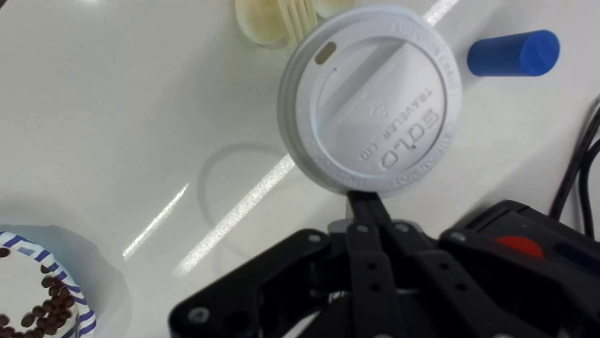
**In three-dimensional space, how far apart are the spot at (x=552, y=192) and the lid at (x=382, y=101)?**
Best guess: 27.5 cm.

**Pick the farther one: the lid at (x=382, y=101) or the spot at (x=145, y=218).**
The spot at (x=145, y=218) is further away.

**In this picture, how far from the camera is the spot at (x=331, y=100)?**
14.8 cm, roughly.

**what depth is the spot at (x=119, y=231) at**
It's 28.3 cm away.

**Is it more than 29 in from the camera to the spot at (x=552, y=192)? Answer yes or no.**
no

